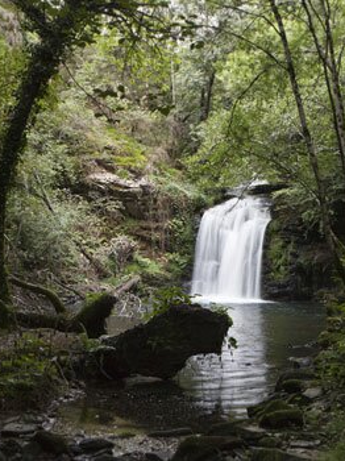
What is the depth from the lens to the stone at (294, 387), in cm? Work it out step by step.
Opposite edges: (280, 386), (304, 386)
True span parallel to the image plane ≈ 32.0 cm
Apparent span = 304 - 280 = 24 px
Focal length ≈ 500 px
Distance from the camera = focal length × true span / apparent span = 500 × 32.0 / 24 = 666.7 cm
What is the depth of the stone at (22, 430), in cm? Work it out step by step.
Opposite edges: (0, 429), (39, 429)
True span parallel to the image plane ≈ 37.5 cm
Apparent span = 39 - 0 = 39 px
Distance from the camera = focal length × true span / apparent span = 500 × 37.5 / 39 = 480.8 cm
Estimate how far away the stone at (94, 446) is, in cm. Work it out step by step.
Opposite edges: (78, 447), (114, 444)
True span parallel to the image plane ≈ 32.9 cm
Apparent span = √((114 - 78)² + (447 - 444)²) = 36 px
Distance from the camera = focal length × true span / apparent span = 500 × 32.9 / 36 = 456.9 cm
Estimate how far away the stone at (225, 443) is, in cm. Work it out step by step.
Opposite edges: (208, 442), (244, 442)
True span parallel to the image plane ≈ 31.4 cm
Apparent span = 244 - 208 = 36 px
Distance from the camera = focal length × true span / apparent span = 500 × 31.4 / 36 = 436.1 cm
